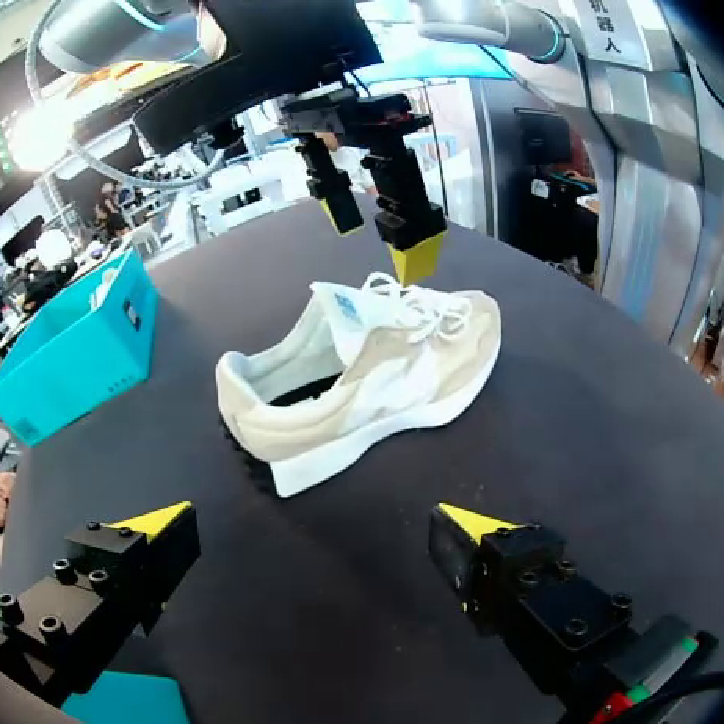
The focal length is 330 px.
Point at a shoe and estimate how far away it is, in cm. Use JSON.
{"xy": [365, 369], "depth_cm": 22.5}
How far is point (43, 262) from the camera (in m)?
3.071
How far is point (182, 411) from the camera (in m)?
0.391
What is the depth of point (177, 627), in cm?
20.1
